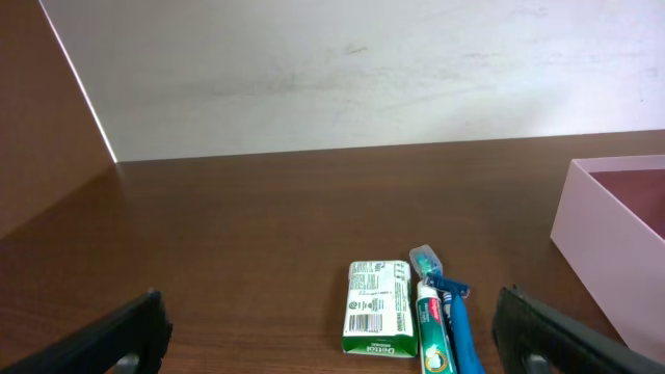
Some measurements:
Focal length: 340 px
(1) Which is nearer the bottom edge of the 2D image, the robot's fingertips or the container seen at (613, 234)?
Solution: The robot's fingertips are nearer the bottom of the 2D image than the container seen at (613, 234).
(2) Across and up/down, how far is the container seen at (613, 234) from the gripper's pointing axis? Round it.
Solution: The in-plane displacement from the gripper axis to the container seen at (613, 234) amounts to 22 cm to the right and 7 cm down.
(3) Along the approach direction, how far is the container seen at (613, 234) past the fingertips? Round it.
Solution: Around 14 cm to go.
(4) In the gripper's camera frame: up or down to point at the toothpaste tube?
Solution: Nudge it down.
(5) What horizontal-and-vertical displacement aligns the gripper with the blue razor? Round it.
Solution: 10 cm to the right and 14 cm down to line up with the blue razor.
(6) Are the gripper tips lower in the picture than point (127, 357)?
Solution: No.
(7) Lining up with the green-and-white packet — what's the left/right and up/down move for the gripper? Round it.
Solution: Approximately 4 cm to the right and 13 cm down.
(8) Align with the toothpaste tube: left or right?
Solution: Hmm, right.
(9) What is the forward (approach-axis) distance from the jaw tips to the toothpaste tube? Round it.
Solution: Approximately 11 cm.
